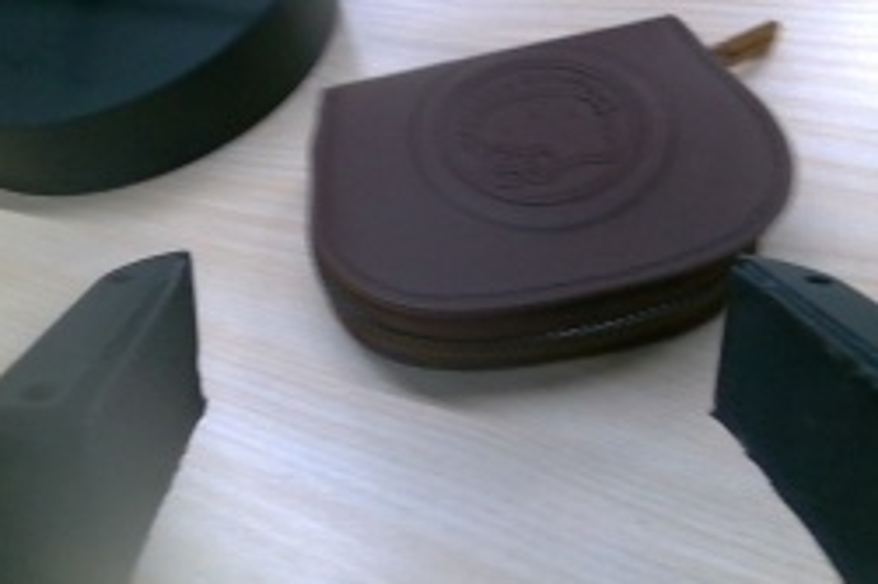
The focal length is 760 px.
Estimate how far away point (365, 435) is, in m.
0.168
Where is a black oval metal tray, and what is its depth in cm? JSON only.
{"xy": [33, 15], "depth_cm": 30.4}
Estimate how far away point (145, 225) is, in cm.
22.1
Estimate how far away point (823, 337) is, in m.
0.078
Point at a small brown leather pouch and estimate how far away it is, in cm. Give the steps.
Pixel: (554, 176)
Edges: (317, 251), (786, 151)
Size in pixels = sqrt((786 - 317)^2 + (251 - 151)^2) = 480 px
Physical size: about 10.4 cm
Distance = focal length * physical size / size in pixels = 760 * 10.4 / 480 = 16.5 cm
